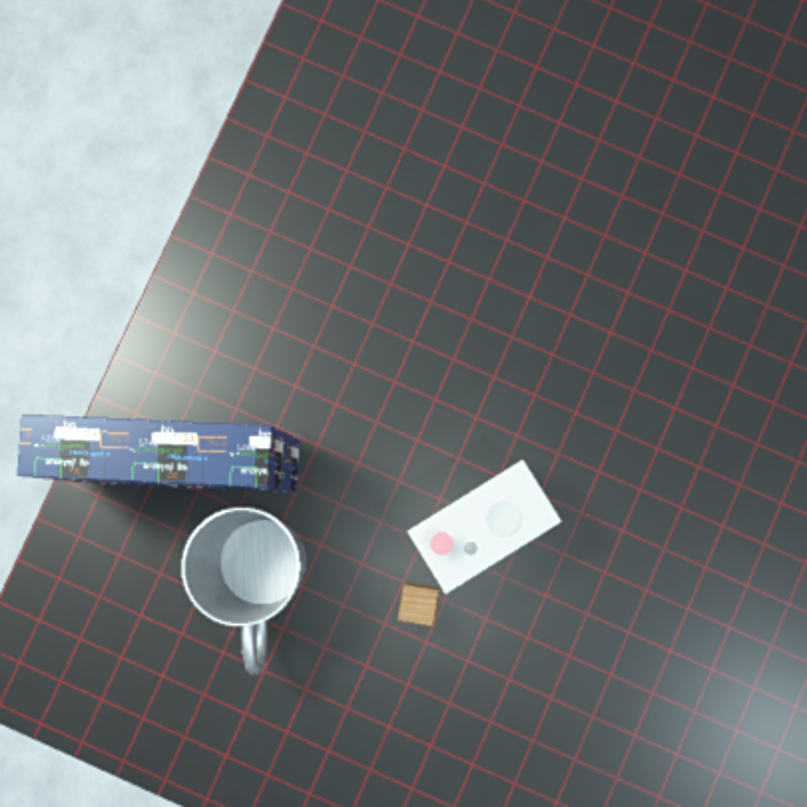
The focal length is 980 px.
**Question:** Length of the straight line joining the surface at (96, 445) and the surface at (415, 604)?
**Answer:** 25.0cm

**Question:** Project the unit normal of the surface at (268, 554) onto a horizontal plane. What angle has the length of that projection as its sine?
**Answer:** 0°

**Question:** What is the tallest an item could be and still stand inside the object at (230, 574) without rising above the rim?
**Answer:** 7.3cm

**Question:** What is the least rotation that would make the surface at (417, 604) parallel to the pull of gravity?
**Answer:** 90°

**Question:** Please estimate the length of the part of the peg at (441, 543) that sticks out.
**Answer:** 0.9cm

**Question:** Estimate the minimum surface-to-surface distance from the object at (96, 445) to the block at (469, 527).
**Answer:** 9.3cm

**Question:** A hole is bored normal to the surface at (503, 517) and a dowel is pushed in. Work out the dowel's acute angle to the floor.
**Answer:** 90°

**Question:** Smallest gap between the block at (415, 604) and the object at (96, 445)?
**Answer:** 10.9cm

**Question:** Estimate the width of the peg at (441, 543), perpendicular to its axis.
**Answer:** 1.7cm

